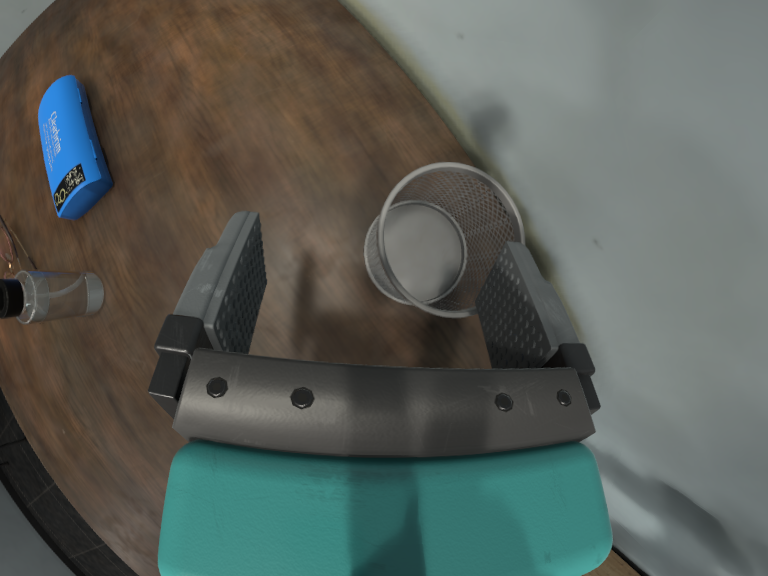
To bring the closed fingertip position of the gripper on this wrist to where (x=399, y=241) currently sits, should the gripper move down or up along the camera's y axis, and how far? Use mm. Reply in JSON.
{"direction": "up", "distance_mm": 26}

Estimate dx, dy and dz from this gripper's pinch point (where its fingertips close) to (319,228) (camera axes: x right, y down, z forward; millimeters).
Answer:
(-49, -36, 118)

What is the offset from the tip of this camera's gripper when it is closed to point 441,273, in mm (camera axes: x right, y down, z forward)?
(47, -1, 129)

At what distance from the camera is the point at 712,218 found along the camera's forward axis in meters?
0.099

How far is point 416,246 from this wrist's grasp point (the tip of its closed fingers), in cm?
13.0

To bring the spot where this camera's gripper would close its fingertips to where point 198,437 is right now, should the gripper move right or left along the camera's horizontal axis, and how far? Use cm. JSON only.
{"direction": "left", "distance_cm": 3.5}

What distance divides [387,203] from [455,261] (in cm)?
12.0

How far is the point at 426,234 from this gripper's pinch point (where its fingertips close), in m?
0.135

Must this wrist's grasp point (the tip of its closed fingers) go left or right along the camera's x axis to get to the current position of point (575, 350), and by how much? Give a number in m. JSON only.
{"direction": "right", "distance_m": 0.060}

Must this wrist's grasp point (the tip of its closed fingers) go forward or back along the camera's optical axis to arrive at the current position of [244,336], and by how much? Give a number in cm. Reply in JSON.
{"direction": "back", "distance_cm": 2.7}

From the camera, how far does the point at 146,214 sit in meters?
0.227

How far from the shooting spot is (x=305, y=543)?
0.041 m

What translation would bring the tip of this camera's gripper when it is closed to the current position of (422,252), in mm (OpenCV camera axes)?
(32, -17, 126)

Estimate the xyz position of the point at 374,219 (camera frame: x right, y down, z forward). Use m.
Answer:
(-0.008, -0.054, 0.254)

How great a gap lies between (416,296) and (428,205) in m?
0.073

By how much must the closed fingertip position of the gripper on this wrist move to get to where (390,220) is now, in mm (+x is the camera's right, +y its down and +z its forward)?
(6, -42, 122)

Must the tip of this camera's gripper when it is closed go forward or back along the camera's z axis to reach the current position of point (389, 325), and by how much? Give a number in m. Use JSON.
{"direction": "forward", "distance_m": 0.127}

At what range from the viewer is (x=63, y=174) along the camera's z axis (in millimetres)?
177

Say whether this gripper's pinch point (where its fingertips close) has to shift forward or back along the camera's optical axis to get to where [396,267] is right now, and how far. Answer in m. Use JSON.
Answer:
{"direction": "forward", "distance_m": 0.124}
